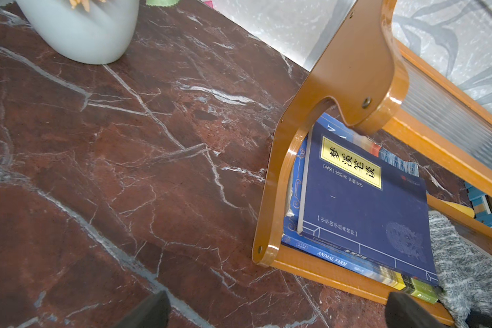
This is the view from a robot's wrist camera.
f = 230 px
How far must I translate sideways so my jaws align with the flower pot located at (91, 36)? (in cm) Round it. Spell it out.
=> Left: seventeen centimetres.
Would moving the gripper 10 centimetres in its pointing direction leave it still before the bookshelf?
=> No.
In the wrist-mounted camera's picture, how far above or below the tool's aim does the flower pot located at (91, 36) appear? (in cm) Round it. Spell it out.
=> Up: ten centimetres.
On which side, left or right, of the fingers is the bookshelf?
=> Right.
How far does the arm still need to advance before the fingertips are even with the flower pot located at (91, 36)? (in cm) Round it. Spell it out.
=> Seventeen centimetres.
